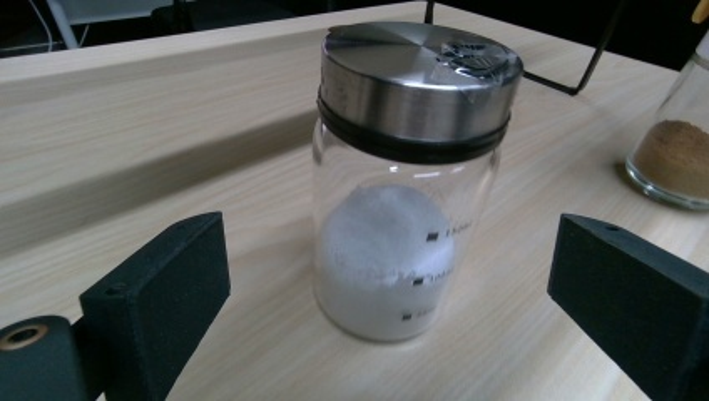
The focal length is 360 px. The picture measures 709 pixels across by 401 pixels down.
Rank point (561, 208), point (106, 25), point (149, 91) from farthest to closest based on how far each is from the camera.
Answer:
point (106, 25) → point (149, 91) → point (561, 208)

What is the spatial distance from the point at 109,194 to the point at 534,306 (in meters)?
0.25

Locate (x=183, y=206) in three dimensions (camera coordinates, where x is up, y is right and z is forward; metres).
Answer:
(-0.003, -0.102, 0.216)

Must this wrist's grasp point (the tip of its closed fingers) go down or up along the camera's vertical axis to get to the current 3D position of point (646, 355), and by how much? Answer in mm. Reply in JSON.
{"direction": "down", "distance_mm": 23}

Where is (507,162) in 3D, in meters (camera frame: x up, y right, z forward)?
(0.028, 0.114, 0.271)

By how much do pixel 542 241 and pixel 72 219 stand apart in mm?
270

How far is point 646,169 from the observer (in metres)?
0.24

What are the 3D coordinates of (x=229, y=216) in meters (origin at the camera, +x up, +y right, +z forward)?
(-0.009, -0.073, 0.212)

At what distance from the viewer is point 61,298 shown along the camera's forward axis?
0.17 meters

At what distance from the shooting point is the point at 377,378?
0.15 metres

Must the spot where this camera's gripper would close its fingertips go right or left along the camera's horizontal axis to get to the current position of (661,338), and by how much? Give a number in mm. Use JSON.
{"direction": "right", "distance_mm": 48}

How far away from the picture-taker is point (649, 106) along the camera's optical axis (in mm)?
360

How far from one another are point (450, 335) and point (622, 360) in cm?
9.7

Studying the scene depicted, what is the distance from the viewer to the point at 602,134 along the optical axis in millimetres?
312

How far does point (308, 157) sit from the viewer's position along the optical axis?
259 millimetres

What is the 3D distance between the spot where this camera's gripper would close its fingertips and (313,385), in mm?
81

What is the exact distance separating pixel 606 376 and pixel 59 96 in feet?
1.36

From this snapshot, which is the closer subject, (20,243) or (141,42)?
(20,243)

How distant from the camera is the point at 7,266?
0.583 ft

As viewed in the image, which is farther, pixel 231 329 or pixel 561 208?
pixel 561 208

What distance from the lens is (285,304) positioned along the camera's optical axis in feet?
0.57

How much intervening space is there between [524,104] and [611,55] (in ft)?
0.72

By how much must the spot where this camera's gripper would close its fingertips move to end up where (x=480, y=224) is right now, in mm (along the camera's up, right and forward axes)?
(-7, 67, 108)

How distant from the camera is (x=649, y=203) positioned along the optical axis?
0.25 m

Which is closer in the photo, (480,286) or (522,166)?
(480,286)

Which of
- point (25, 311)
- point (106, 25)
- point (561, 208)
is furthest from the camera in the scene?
point (106, 25)
